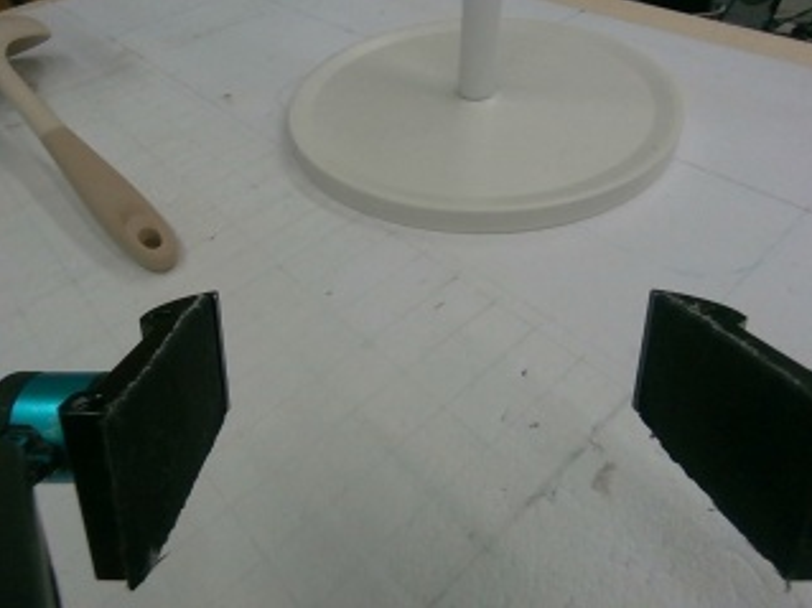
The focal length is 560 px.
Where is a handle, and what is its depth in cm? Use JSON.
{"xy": [113, 199], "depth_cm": 24.9}
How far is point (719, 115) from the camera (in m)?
0.287
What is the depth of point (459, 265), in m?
0.227
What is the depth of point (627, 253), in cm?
22.4
